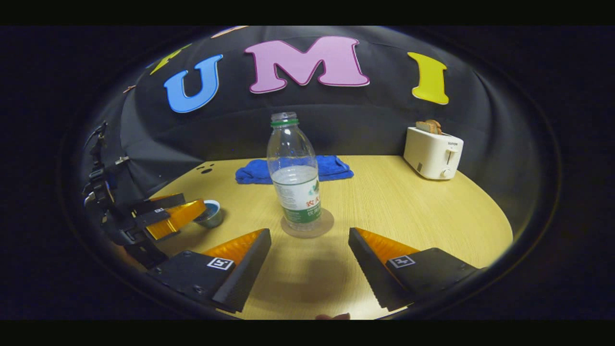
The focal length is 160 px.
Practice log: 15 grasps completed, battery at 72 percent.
Operator: Is distance camera to the spot at pixel (377, 216) smaller than 20cm?
Robot: no
Operator: Need depth of the spot at pixel (404, 93) from the camera.
Robot: 43.4cm
Operator: Which is the more faraway one, the spot at pixel (278, 228) or the spot at pixel (310, 133)?
Robot: the spot at pixel (310, 133)
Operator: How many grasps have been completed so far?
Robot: The log says 15 grasps have been completed.
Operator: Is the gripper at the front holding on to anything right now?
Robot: No, nothing
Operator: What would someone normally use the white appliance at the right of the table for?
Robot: Toasting bread
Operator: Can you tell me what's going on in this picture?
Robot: A robot gripper's open jaws face a clear plastic bottle on a wooden table, with a blue cloth and a toaster behind it and big colourful letters on a dark backdrop.
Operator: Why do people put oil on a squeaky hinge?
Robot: Oil reduces the friction between the moving parts, which stops the squeak.
